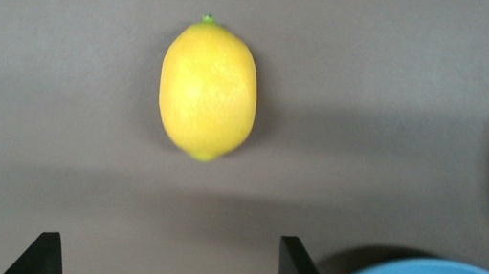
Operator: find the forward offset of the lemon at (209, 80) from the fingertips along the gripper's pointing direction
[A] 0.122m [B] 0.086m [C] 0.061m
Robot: [C]
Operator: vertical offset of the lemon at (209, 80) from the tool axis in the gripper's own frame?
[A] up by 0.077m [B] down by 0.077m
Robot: [A]
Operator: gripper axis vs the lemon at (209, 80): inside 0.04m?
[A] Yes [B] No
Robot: [B]
